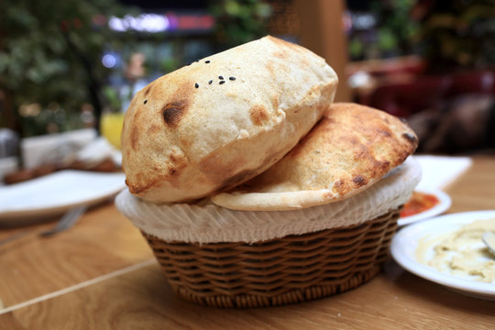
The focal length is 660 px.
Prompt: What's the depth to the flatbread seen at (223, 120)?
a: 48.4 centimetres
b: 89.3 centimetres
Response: a

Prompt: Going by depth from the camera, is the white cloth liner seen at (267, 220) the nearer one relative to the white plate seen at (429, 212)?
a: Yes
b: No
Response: a

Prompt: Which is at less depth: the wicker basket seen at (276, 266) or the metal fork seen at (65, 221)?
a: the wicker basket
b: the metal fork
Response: a

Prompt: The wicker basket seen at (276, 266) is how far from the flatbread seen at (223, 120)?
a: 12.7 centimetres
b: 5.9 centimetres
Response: a

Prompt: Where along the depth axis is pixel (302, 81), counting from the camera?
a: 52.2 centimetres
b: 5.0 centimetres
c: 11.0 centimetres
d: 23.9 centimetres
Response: a

